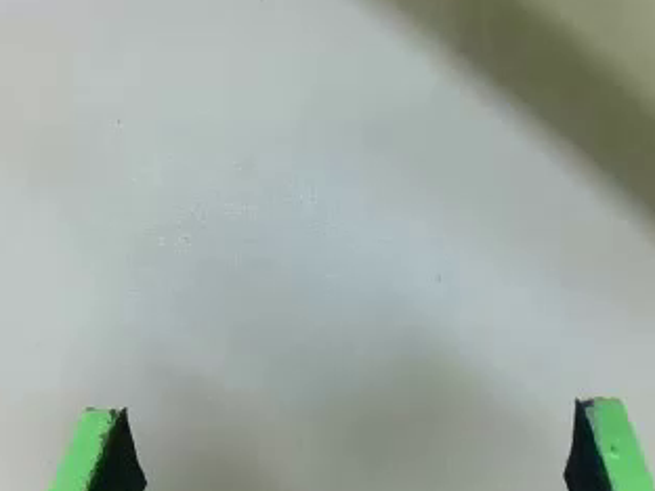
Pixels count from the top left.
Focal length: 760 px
the point at x=9, y=418 z distance from camera (m) = 0.23
sensor-to-point at x=467, y=370 distance (m) = 0.25
depth at the point at x=32, y=468 (m) = 0.23
camera range to the point at x=154, y=424 (m) = 0.23
estimated depth of the point at x=72, y=401 (m) = 0.23
distance between the point at x=154, y=424 and the point at x=32, y=468 (m) = 0.04
distance camera to the point at x=645, y=385 (m) = 0.25
range to the point at x=15, y=51 (m) = 0.23
